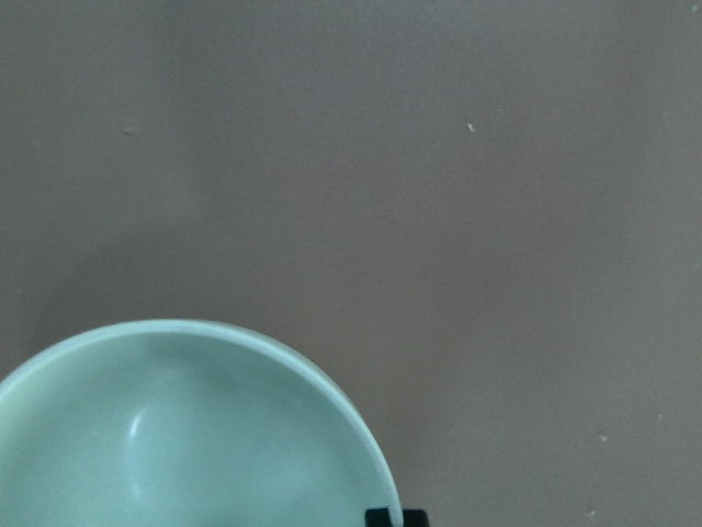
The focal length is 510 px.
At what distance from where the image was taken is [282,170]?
187 millimetres

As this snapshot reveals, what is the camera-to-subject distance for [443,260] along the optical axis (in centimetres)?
19.0

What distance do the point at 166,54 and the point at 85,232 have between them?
0.072 metres

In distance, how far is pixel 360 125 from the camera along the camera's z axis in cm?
18.5

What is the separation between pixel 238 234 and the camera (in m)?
0.189

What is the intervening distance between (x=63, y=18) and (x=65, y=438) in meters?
0.149

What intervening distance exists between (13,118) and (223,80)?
7.8 cm

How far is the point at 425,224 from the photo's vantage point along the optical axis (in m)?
0.188

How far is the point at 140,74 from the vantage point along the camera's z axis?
0.601 ft

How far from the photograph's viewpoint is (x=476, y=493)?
0.655ft

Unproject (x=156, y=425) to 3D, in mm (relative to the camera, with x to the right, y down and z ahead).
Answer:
(-73, 61, 189)

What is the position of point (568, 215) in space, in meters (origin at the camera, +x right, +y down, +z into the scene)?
(0.080, -0.017, 0.188)

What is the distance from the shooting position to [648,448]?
197 mm

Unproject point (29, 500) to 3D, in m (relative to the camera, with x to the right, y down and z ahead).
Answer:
(-0.110, 0.081, 0.172)

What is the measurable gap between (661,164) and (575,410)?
0.098 metres

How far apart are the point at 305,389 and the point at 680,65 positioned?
180mm

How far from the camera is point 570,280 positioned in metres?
0.190

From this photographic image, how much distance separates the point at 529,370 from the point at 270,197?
0.118 metres
